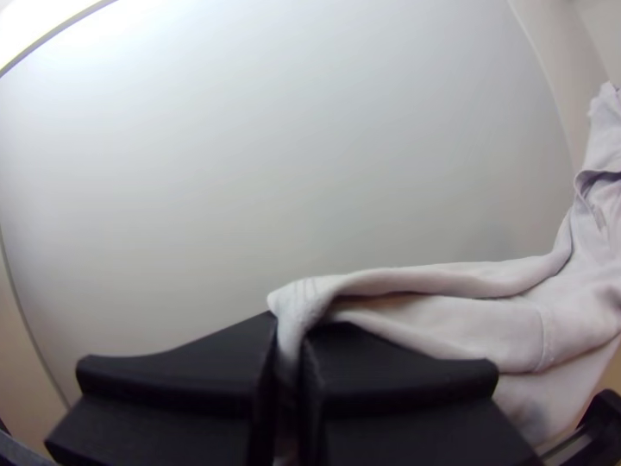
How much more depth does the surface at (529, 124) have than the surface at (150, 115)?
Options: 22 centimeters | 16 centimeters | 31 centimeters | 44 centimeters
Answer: 16 centimeters
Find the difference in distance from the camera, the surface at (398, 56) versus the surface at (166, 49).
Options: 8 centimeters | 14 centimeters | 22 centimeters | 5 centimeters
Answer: 8 centimeters
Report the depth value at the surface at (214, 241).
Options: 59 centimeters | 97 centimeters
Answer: 59 centimeters
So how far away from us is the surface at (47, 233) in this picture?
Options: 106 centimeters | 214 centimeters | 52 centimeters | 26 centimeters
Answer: 52 centimeters
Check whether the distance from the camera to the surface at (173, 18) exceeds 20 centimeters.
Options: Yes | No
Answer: Yes
